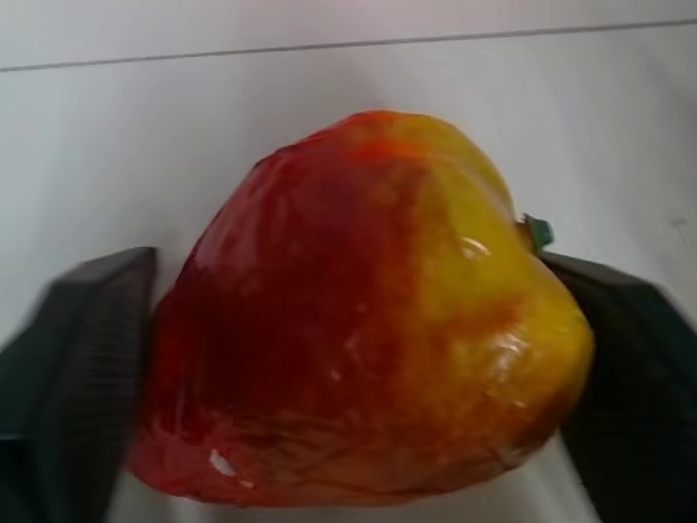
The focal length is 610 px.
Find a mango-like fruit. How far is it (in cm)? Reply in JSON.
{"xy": [369, 343], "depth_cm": 6.7}
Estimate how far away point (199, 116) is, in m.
0.143
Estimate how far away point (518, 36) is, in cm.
16.6
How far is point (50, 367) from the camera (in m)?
0.067
